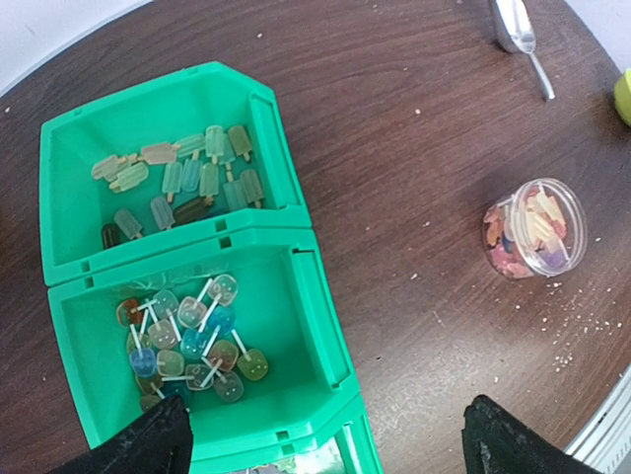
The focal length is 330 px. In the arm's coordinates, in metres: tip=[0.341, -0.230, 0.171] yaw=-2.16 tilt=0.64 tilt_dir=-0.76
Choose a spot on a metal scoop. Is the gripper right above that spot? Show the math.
Metal scoop: pixel (514, 29)
Spot straight below the gripper: (301, 358)
Error right in the picture ≈ 0.241 m
Error up in the picture ≈ 0.356 m
Picture right, in the arm's axes = (cos(yaw), sin(yaw)) = (cos(-2.16), sin(-2.16)) = (-0.556, -0.831)
Picture up, in the arm's axes = (-sin(yaw), cos(yaw)) = (0.831, -0.556)
Move = error right * picture right + error up * picture up = 0.241 * (-0.556, -0.831) + 0.356 * (0.831, -0.556) = (0.162, -0.398) m
Target = tip + move = (0.341, -0.230) + (0.162, -0.398) = (0.503, -0.628) m
Distance to move = sqrt(0.162^2 + (-0.398)^2) = 0.430 m
Lined up (within 0.02 m)? 0.430 >= 0.02, so no
